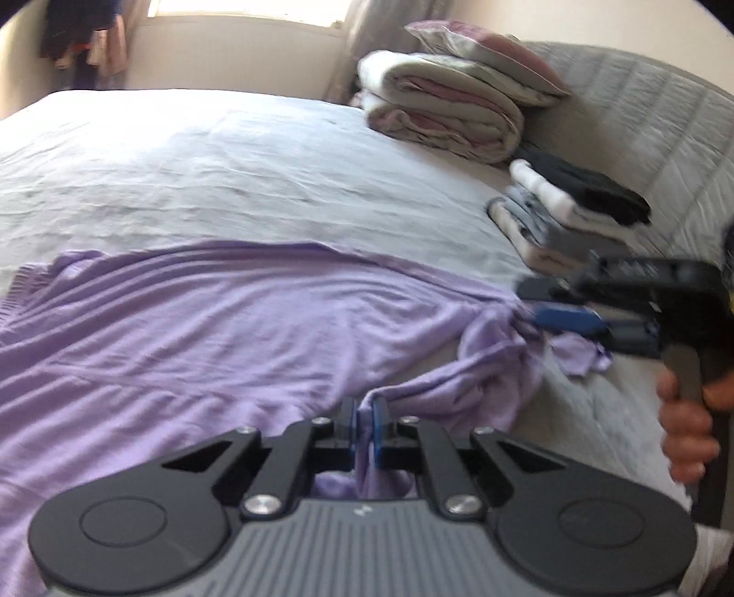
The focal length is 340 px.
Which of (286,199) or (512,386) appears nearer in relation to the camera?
(512,386)

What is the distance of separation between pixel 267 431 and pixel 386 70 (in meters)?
1.002

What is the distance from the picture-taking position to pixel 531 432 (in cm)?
20.5

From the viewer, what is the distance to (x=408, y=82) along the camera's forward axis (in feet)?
2.636

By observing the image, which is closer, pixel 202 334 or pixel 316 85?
pixel 202 334

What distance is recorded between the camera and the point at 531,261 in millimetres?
433

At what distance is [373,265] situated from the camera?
309mm

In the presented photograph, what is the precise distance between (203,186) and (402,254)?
0.247 meters

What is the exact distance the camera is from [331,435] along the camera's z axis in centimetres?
10.2

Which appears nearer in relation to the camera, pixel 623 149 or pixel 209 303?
pixel 209 303

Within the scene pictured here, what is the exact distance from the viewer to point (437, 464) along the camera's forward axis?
7.5 centimetres

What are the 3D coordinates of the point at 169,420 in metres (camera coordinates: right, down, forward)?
(-0.096, 0.049, 0.147)

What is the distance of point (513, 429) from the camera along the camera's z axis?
0.659 ft

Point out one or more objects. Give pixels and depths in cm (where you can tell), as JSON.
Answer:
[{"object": "pillow", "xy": [489, 52], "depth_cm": 73.8}, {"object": "padded headboard", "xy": [642, 133]}, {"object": "lilac long-sleeved garment", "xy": [220, 322], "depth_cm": 20.7}]

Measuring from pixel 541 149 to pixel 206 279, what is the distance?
114.3 cm

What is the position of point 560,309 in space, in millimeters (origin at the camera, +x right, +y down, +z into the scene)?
(134, -9, 204)

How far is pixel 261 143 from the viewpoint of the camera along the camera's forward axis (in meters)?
0.540

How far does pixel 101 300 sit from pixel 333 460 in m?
0.194
